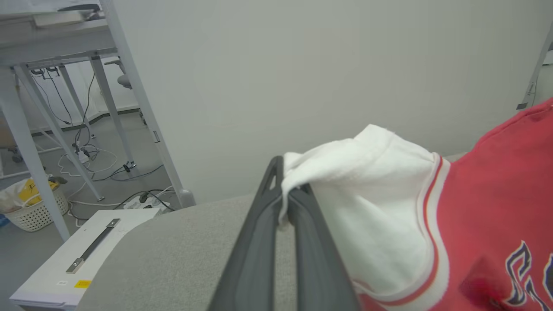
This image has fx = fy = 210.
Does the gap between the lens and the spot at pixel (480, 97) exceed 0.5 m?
Yep
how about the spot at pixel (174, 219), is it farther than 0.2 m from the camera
Yep
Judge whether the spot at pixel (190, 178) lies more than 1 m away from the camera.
Nope
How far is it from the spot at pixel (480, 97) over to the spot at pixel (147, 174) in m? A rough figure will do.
1.65 m
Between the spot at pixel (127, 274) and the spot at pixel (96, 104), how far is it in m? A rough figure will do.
2.80 m
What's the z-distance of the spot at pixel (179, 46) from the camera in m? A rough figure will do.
0.49 m
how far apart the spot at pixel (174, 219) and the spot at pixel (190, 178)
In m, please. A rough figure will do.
0.27 m
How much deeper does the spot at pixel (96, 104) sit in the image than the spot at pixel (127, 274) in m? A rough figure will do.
2.01 m
